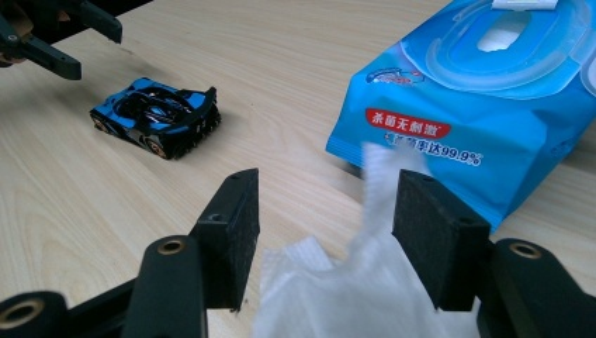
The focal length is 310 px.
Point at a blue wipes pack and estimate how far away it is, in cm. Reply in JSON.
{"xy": [480, 92], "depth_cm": 16.6}
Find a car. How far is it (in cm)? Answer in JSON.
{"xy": [155, 116], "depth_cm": 25.6}
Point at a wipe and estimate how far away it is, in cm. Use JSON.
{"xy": [352, 282], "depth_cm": 15.9}
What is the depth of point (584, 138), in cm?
20.6
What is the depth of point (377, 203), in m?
0.186
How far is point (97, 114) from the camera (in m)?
0.282
